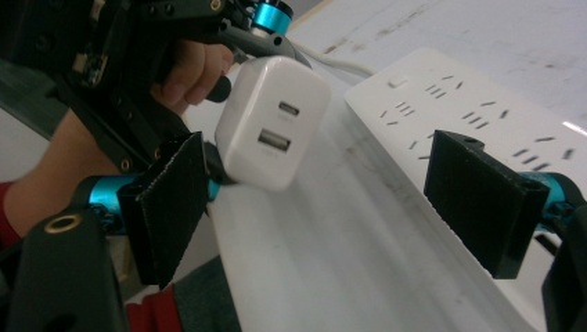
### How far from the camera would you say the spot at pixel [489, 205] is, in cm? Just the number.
8.1

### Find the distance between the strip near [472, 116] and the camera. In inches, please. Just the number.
7.6

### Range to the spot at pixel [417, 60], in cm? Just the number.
25.5

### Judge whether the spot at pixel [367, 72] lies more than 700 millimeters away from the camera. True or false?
false

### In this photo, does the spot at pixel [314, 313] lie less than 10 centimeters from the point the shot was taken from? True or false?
false

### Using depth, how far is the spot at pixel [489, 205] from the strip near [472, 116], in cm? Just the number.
13.4

